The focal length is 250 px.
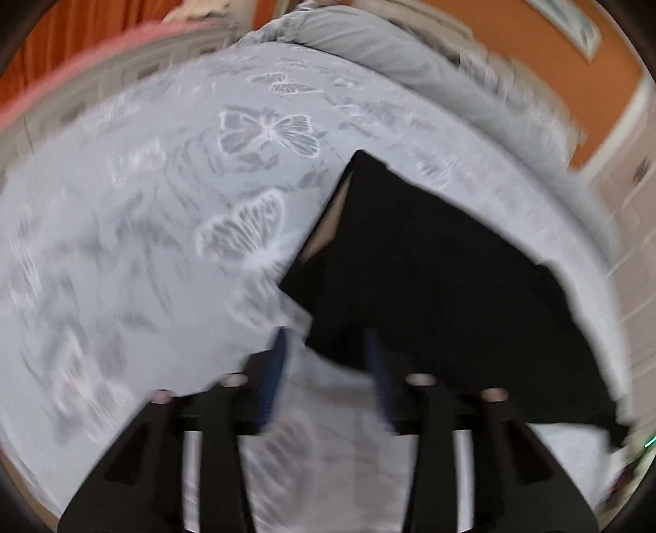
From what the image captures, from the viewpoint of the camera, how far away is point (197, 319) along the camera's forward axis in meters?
0.144

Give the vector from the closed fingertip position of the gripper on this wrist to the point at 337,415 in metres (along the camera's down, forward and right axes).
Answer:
(0.059, 0.010, 0.007)

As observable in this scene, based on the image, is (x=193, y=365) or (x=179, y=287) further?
(x=179, y=287)

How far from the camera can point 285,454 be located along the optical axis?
0.119 meters

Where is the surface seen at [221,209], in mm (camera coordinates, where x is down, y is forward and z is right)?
(-47, 191, -86)

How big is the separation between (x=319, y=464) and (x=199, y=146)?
29.7 cm

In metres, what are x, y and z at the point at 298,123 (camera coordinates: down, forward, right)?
(-0.188, 0.295, -0.037)

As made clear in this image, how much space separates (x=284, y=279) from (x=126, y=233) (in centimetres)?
13.6

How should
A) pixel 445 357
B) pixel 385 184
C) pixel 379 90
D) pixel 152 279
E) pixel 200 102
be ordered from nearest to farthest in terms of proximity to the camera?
1. pixel 152 279
2. pixel 445 357
3. pixel 385 184
4. pixel 200 102
5. pixel 379 90

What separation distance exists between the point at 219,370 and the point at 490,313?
23.3cm

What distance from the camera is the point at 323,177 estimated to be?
0.813ft

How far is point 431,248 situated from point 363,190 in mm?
78

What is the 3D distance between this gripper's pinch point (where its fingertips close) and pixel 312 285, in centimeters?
4.6

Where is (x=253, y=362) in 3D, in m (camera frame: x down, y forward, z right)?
(0.037, 0.089, -0.028)

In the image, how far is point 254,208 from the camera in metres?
0.201

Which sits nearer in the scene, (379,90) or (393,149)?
(393,149)

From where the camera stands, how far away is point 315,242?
190 millimetres

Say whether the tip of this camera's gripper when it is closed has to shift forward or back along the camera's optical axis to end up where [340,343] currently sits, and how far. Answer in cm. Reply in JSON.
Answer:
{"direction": "forward", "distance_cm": 2.3}

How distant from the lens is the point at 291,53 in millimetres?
522

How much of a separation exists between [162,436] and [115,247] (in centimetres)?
16.4

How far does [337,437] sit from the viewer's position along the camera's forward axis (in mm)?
132

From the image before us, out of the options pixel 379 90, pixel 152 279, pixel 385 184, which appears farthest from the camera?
pixel 379 90

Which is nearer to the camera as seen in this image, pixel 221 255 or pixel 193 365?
pixel 193 365

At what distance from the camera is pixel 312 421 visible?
0.134m

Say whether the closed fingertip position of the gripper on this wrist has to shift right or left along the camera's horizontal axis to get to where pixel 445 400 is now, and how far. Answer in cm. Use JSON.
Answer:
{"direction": "right", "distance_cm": 3.5}

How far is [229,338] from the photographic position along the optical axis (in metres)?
0.145

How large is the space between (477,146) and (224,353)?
2.332ft
